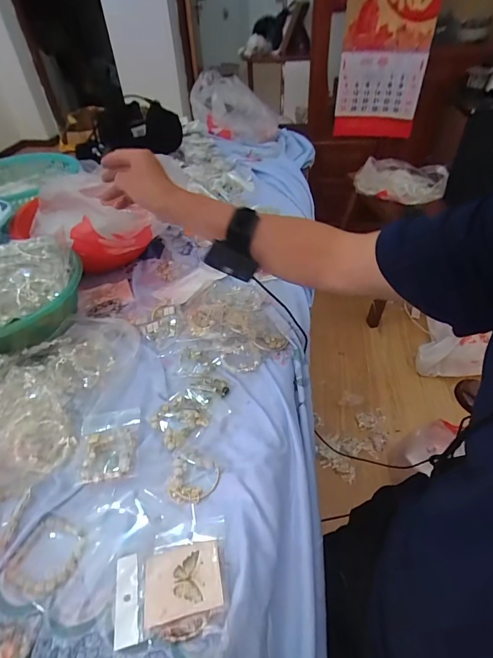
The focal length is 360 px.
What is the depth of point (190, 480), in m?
0.40
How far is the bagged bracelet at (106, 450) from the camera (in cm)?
43.1
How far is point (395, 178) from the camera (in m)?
1.37
